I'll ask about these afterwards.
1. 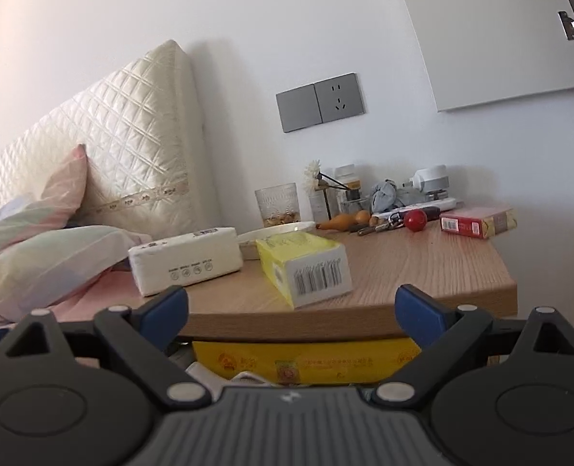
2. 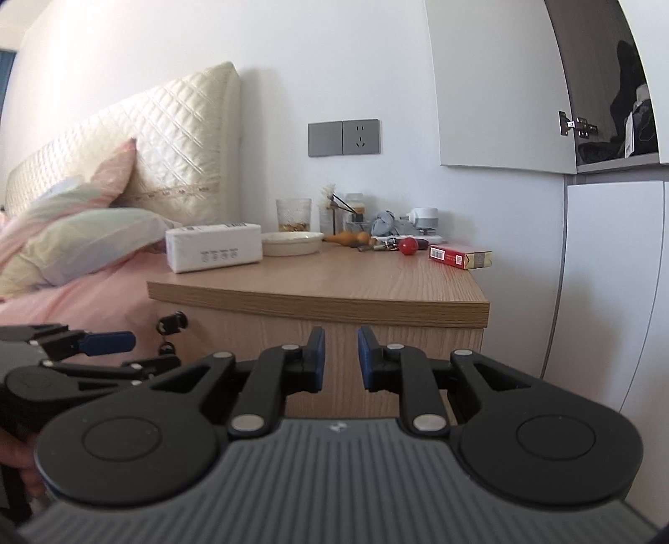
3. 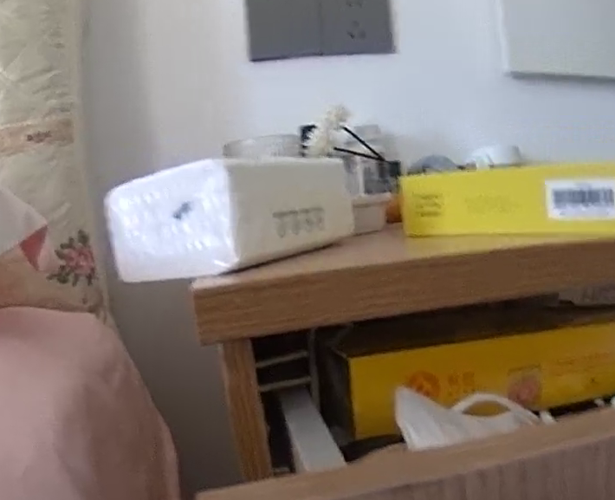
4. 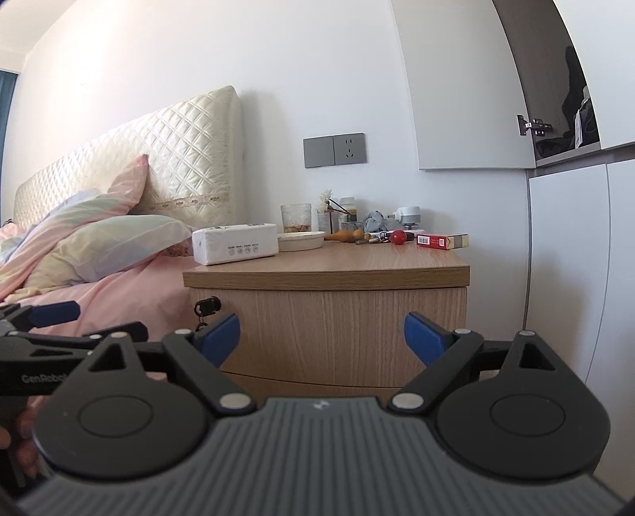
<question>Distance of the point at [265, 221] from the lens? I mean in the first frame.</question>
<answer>That's 65.4 centimeters.</answer>
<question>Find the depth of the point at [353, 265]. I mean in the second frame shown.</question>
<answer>Roughly 43.4 centimeters.</answer>
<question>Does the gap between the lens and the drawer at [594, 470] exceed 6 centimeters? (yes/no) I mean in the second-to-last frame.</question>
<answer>yes</answer>
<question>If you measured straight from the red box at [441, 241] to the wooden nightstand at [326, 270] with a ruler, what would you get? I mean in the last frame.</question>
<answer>Approximately 21.5 centimeters.</answer>
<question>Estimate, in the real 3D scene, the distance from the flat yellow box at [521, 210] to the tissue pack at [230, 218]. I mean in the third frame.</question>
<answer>They're about 16.9 centimeters apart.</answer>
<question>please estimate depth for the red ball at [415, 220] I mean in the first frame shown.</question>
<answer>Somewhere near 45.3 centimeters.</answer>
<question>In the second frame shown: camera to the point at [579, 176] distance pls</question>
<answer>That's 56.5 centimeters.</answer>
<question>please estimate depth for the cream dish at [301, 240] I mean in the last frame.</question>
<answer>I'd say 58.2 centimeters.</answer>
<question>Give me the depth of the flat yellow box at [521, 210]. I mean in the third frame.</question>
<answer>It's 36.6 centimeters away.</answer>
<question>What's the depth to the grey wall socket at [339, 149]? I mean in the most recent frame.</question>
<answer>79.6 centimeters.</answer>
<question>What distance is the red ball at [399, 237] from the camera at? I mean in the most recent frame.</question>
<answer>About 56.7 centimeters from the camera.</answer>
